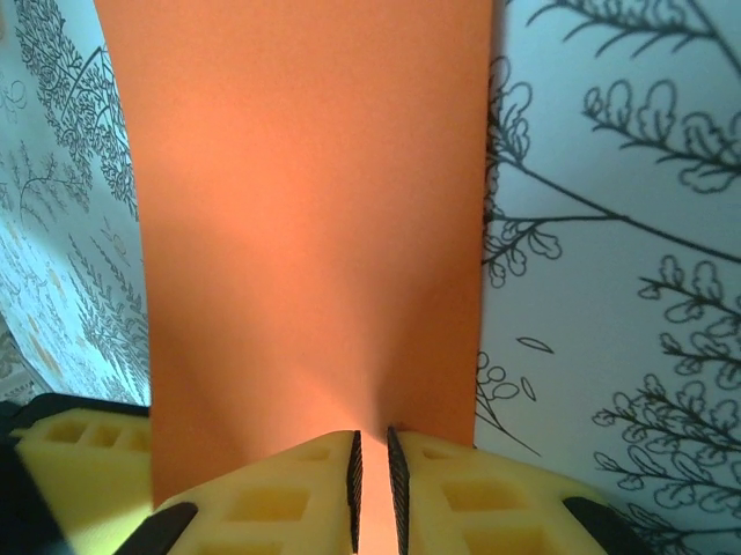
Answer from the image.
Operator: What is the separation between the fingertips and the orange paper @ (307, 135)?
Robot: Approximately 0.063 metres.
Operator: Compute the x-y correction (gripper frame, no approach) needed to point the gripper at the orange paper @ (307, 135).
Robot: Left: 0.012 metres; up: 0.061 metres.
